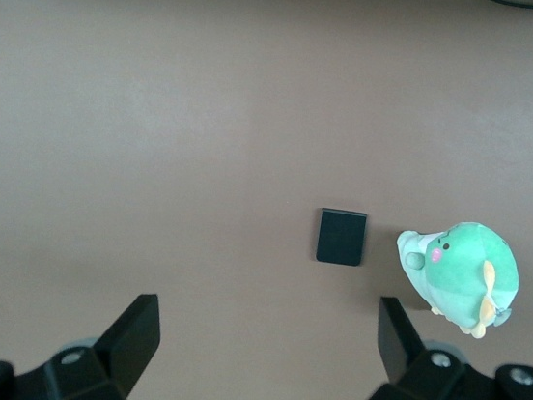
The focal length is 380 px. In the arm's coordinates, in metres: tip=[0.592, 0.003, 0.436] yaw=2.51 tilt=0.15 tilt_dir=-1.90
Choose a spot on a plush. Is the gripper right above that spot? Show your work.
Plush: at (462, 274)
Going straight down, the gripper lands at: (300, 213)
Gap right in the image ≈ 0.189 m
Gap up in the image ≈ -0.057 m
Image right, in the arm's axes = (cos(yaw), sin(yaw)) = (cos(2.51), sin(2.51)) = (-0.807, 0.590)
Image up, in the arm's axes = (-sin(yaw), cos(yaw)) = (-0.590, -0.807)
Move = gap right · image right + gap up · image up = 0.189 · (-0.807, 0.590) + (-0.057) · (-0.590, -0.807) = (-0.119, 0.158) m
Goal = tip + move = (0.592, 0.003) + (-0.119, 0.158) = (0.473, 0.161) m
Distance to move = √((-0.119)² + 0.158²) = 0.198 m
Lined up (within 0.02 m)? 0.198 ≥ 0.02, so no
